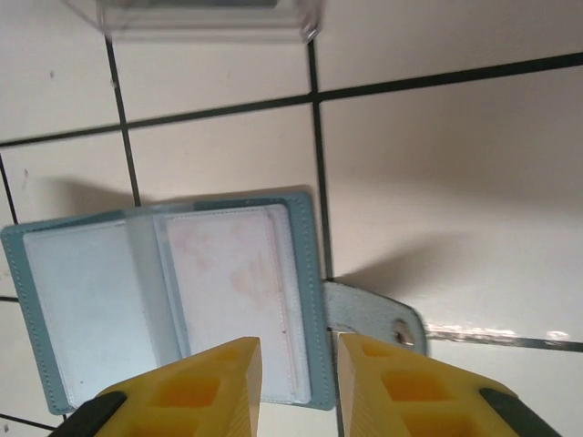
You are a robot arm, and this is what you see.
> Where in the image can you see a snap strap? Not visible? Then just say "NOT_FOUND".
(x=371, y=315)
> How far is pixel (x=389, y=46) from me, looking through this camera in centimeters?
approximately 13.0 cm
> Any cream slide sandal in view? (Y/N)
N
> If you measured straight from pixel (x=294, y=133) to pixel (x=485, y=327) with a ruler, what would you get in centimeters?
approximately 10.9 cm
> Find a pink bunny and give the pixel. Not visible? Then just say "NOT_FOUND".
NOT_FOUND
